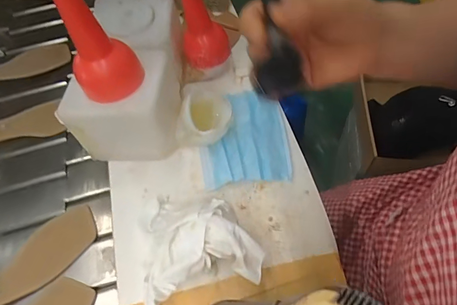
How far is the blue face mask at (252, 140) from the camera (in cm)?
48.2
